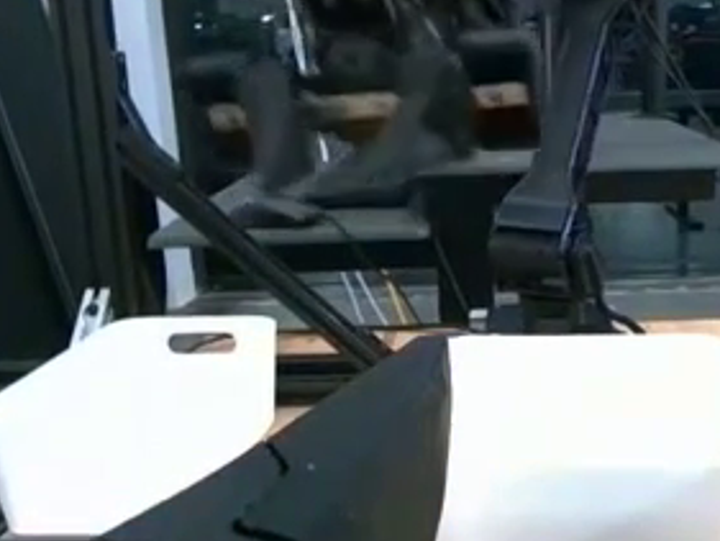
> Along the viewing direction, how far away is the spot at pixel <83, 357>?
The depth of the spot at pixel <83, 357> is 685mm.
> What is the distance between the spot at pixel <352, 42> and the spot at pixel <395, 501>, measured point to point?
The direct distance between the spot at pixel <352, 42> and the spot at pixel <395, 501> works out to 360mm.
> what depth is the spot at pixel <352, 42> at
The spot at pixel <352, 42> appears at a camera distance of 414mm.
> distance from camera to the spot at pixel <385, 239>?
The spot at pixel <385, 239> sits 1144mm from the camera.
